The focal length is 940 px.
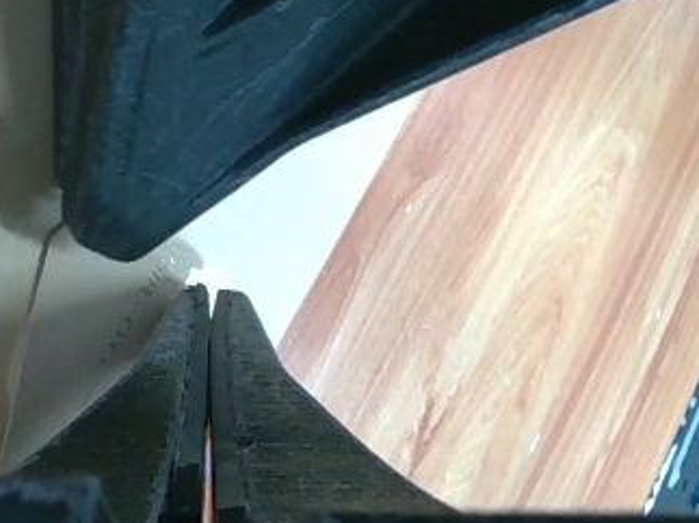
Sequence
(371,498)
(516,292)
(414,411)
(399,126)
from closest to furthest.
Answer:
(371,498) → (399,126) → (414,411) → (516,292)

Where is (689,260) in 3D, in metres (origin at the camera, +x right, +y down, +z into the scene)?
(0.125, -0.001, 0.371)

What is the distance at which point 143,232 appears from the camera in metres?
0.118

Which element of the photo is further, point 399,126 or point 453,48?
point 399,126

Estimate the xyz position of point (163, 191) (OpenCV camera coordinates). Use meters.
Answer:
(-0.023, -0.009, 0.112)

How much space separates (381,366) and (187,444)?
12.4cm

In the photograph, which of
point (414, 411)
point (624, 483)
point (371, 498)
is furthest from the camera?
point (624, 483)

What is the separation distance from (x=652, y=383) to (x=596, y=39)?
16.4 cm

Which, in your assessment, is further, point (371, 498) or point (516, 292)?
point (516, 292)

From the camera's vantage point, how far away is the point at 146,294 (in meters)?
0.143

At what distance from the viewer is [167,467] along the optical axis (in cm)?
8.0

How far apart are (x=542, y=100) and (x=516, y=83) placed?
15mm

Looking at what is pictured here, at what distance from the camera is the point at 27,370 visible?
12.7 centimetres

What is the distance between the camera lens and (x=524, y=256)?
0.254 meters

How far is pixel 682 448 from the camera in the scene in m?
0.438

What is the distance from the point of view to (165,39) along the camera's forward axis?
92 millimetres

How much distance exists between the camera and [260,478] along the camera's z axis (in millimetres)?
78

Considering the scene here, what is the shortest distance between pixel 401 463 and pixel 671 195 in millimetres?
162

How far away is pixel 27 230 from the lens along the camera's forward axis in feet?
0.398

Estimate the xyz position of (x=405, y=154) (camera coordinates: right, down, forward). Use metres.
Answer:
(0.011, -0.022, 0.196)

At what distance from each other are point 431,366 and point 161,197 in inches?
4.98

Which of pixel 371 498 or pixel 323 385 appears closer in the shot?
pixel 371 498

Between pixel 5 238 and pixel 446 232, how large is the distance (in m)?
0.120
